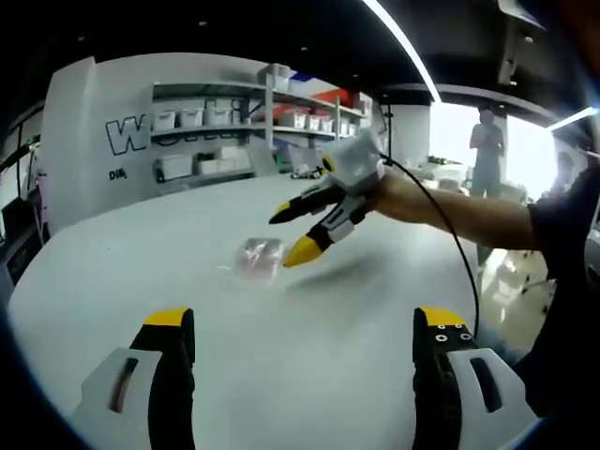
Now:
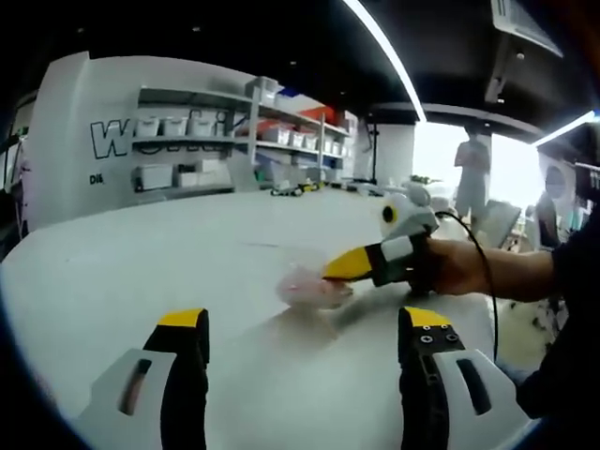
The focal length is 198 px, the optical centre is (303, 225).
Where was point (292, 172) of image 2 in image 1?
[310, 155]
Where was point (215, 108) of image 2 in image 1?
[229, 96]
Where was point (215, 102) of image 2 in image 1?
[229, 91]
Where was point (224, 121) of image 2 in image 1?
[240, 109]
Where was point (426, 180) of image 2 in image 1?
[442, 161]
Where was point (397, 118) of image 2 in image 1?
[411, 99]
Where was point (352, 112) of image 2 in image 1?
[367, 94]
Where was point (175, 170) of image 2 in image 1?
[195, 159]
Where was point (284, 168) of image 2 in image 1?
[302, 151]
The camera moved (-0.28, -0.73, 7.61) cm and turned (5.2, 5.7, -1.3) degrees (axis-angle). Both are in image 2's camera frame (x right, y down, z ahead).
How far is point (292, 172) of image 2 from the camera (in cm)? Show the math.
In image 1: (310, 155)
Lens distortion: small
With the camera's turn undone = (310, 155) rotated by (-5.2, -5.7, 1.3) degrees = (292, 175)
Disparity in y = 175 - 172 = 3 px, too small to triangulate
Depth ~ 319.7 cm
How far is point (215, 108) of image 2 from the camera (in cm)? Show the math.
In image 1: (229, 96)
Lens distortion: too large to triangulate
Depth ~ 236.2 cm
